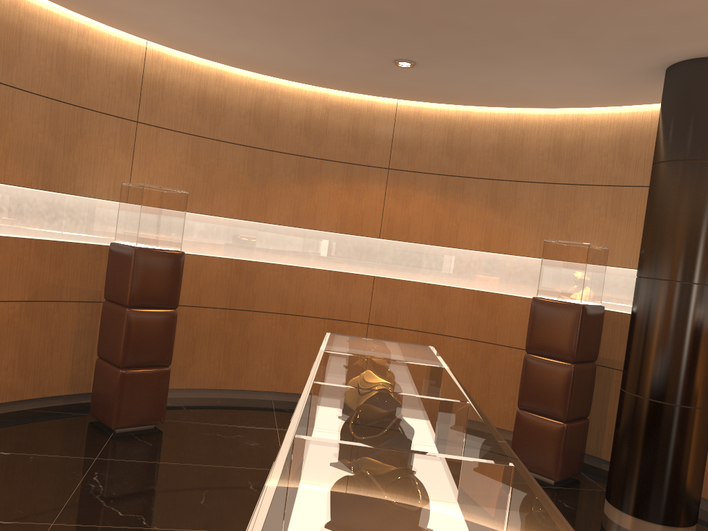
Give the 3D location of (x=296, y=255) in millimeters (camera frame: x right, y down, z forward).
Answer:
(-600, -105, 6448)

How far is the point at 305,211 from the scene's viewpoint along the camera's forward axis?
6439 mm

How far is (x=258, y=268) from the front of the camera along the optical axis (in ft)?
20.8

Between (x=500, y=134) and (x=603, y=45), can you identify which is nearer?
(x=603, y=45)

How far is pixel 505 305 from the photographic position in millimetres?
6200

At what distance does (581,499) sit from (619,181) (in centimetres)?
282

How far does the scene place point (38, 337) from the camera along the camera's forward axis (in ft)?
16.9

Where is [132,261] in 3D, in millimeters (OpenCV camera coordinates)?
(-1745, -30, 4827)

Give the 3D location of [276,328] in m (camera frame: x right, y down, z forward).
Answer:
(-0.82, 0.66, 6.43)

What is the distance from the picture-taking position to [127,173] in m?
5.58

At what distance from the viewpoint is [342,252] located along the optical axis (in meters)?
6.52

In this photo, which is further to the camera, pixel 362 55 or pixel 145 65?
pixel 145 65

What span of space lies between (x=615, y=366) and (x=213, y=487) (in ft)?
12.0

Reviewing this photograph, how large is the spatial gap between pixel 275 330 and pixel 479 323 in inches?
83.4

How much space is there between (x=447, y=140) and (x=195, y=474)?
13.4 feet

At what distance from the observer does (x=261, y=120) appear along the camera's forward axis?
246 inches

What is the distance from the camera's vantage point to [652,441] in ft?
13.9

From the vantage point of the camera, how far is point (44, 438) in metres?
4.60

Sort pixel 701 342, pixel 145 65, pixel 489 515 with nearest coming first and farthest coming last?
pixel 489 515
pixel 701 342
pixel 145 65

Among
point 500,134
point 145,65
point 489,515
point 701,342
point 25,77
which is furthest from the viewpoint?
point 500,134

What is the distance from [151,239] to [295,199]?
1847mm

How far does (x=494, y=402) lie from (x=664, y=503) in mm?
2157
